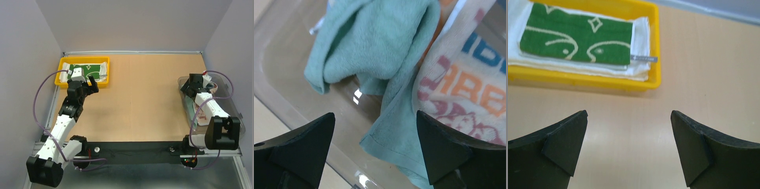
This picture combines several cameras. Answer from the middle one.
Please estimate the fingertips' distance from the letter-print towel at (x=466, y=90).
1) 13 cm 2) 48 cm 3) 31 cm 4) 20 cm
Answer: 1
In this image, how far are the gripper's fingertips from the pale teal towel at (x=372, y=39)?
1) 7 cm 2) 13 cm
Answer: 1
